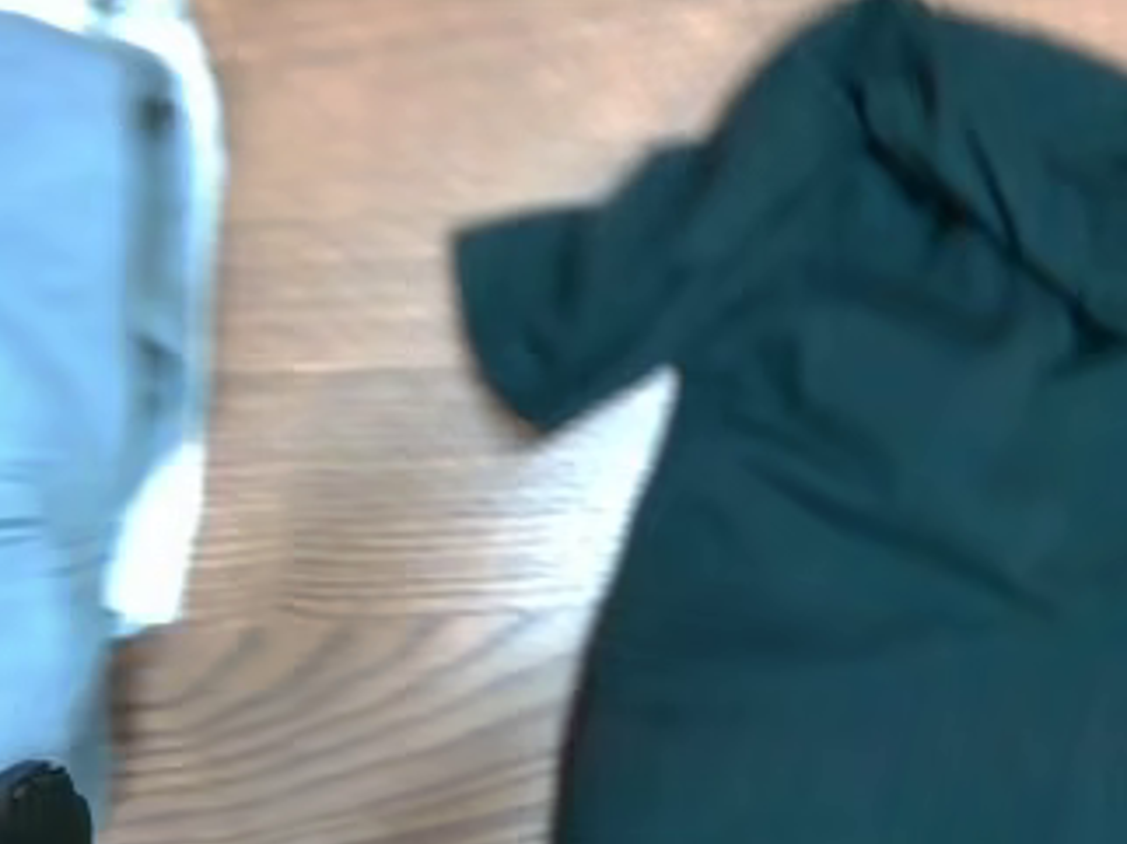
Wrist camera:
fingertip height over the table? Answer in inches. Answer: 12.2
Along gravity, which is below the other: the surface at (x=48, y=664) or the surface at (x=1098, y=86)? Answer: surface at (x=1098, y=86)
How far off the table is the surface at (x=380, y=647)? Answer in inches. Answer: 0.0
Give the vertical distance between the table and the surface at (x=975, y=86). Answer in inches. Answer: 1.0
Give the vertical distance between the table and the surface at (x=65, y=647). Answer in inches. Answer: 2.9
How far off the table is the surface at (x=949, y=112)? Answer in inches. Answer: 1.1
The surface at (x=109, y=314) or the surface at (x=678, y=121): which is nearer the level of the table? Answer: surface at (x=678, y=121)
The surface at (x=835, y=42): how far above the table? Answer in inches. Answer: 0.8
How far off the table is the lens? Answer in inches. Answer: 16.1
